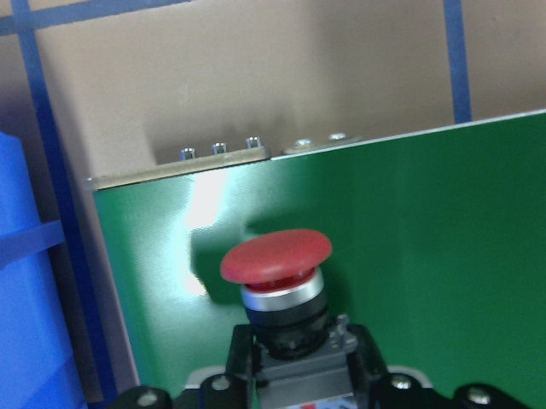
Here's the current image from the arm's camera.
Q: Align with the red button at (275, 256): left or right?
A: left
